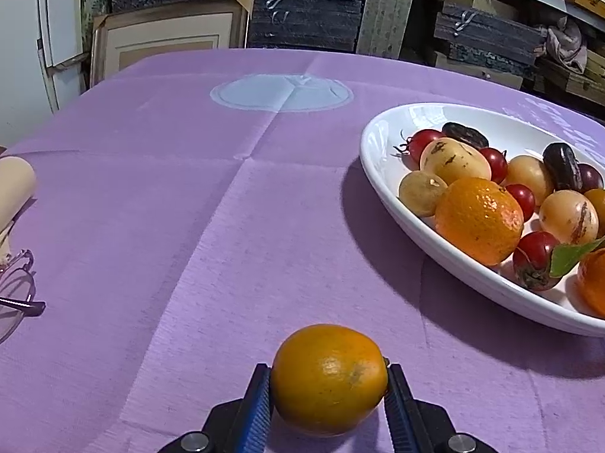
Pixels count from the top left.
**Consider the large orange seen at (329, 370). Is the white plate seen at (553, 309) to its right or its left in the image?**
right

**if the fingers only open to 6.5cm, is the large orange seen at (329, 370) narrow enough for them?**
Yep.

